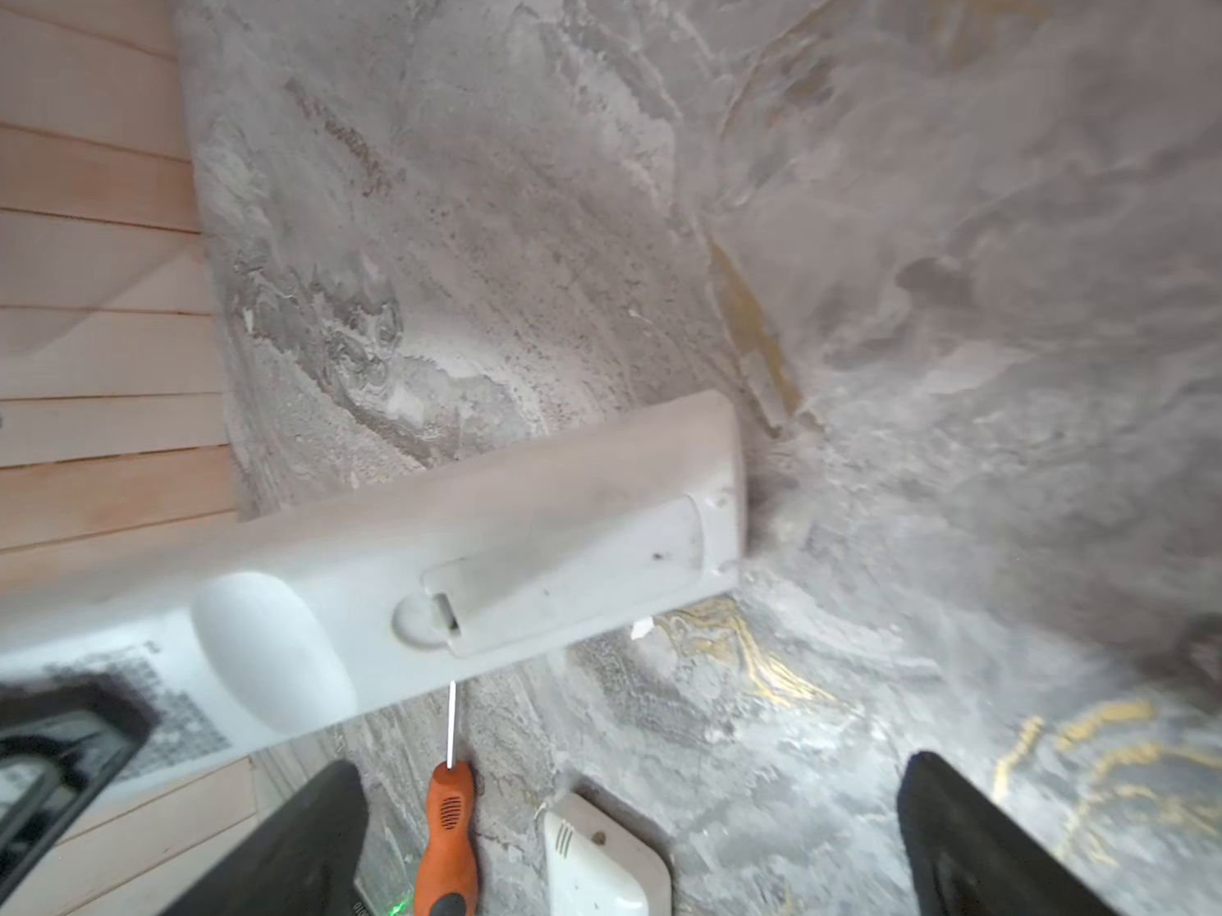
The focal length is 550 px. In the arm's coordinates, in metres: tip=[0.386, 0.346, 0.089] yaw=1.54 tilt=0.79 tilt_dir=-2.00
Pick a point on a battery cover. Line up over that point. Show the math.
Battery cover: at (565, 570)
Spot straight below the gripper: (800, 640)
Offset right in the image ≈ -0.029 m
Offset up in the image ≈ 0.026 m
Image right, in the arm's axes = (cos(yaw), sin(yaw)) = (cos(1.54), sin(1.54)) = (0.031, 1.000)
Image up, in the arm's axes = (-sin(yaw), cos(yaw)) = (-1.000, 0.031)
Move = offset right × image right + offset up × image up = -0.029 × (0.031, 1.000) + 0.026 × (-1.000, 0.031) = (-0.027, -0.028) m
Target = tip + move = (0.386, 0.346) + (-0.027, -0.028) = (0.359, 0.318) m
Distance to move = √((-0.027)² + (-0.028)²) = 0.039 m
Lined up before moving (within 0.02 m)? 0.039 ≥ 0.02, so no
